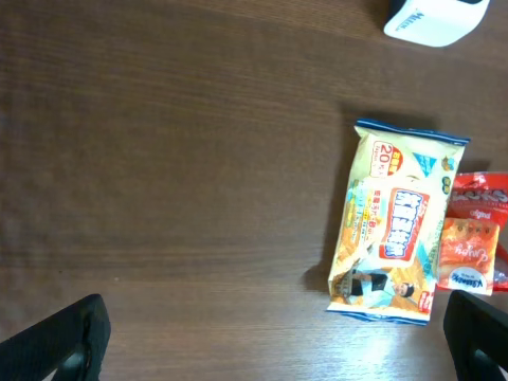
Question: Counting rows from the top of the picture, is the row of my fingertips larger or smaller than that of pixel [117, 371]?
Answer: smaller

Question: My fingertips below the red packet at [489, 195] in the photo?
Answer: yep

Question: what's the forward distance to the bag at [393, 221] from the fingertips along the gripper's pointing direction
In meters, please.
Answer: 0.263

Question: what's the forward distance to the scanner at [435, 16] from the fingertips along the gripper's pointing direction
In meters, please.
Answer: 0.320

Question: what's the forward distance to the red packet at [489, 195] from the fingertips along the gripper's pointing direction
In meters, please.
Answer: 0.302

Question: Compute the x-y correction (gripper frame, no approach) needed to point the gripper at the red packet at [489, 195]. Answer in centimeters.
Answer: 25.6 right / 11.5 down

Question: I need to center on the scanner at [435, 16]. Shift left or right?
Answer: right

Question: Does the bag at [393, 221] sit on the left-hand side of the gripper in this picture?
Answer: nope

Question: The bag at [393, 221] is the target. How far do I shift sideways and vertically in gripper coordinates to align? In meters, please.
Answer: 0.128 right / 0.129 down

